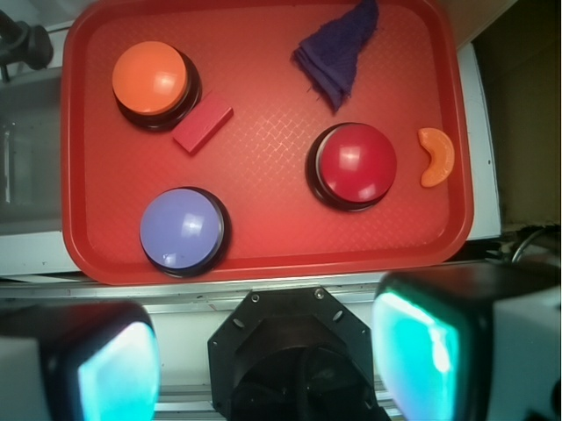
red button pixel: 355,164
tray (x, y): 263,246
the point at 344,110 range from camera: 300 millimeters
